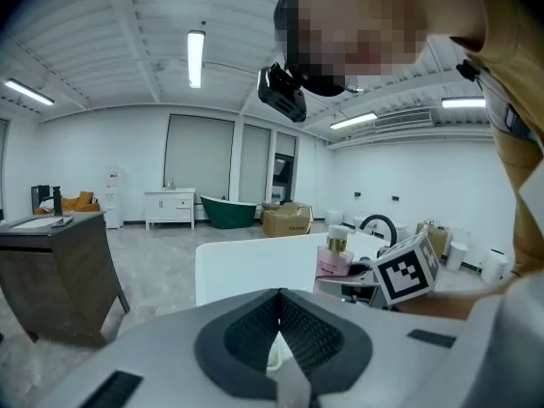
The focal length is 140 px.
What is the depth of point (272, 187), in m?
4.090
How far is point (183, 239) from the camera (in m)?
2.231
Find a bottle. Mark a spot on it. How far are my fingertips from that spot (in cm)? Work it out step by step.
Where the fingertips would meet: at (285, 286), depth ≈ 11.0 cm
Bottle: at (333, 259), depth ≈ 24.4 cm
Ahead = object depth - fingertip depth = 24.4 - 11.0 = 13.4 cm
Right of the fingertips ≈ 9.6 cm
Down from the fingertips ≈ 1.9 cm
Straight-line distance = √(ahead² + right² + down²) = √(13.4² + 9.6² + 1.9²) = 16.6 cm
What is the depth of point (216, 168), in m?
3.282
